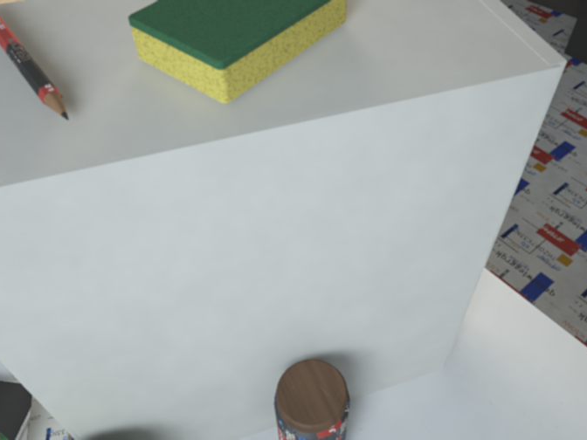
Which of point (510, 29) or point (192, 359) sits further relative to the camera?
point (192, 359)

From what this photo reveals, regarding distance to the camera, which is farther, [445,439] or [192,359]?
[445,439]

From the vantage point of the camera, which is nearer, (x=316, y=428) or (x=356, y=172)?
(x=356, y=172)

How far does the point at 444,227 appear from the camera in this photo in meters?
0.411

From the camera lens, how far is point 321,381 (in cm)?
47.5

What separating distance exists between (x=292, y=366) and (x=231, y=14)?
0.302 m

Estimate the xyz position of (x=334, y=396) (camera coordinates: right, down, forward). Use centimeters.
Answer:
(3.5, 15.1, 46.5)

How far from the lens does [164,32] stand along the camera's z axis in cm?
30.0

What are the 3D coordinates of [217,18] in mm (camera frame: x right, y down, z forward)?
(-42, -112, 309)

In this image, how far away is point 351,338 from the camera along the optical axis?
49.8 cm

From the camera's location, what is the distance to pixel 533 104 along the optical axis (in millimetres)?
338

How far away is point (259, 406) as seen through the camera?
54.4cm

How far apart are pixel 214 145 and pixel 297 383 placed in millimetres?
264

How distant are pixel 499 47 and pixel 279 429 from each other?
364 mm

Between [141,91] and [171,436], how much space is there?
35.3cm

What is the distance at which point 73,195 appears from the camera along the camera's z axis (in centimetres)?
28.3

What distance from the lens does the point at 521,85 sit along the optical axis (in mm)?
322
